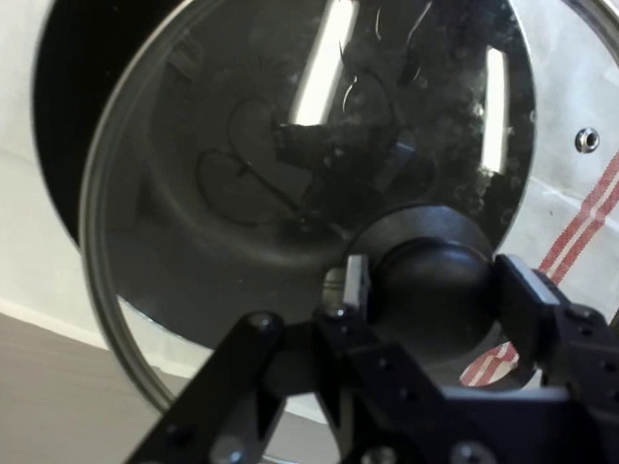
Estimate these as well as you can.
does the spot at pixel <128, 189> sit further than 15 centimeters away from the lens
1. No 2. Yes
2
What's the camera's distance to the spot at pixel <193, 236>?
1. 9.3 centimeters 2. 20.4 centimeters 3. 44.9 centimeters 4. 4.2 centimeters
2
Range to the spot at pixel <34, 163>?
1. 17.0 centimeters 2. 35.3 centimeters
2
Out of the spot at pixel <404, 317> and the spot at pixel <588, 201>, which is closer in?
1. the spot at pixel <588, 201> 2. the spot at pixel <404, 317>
2
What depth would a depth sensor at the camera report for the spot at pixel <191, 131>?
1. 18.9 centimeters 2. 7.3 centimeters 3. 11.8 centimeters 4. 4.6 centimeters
1
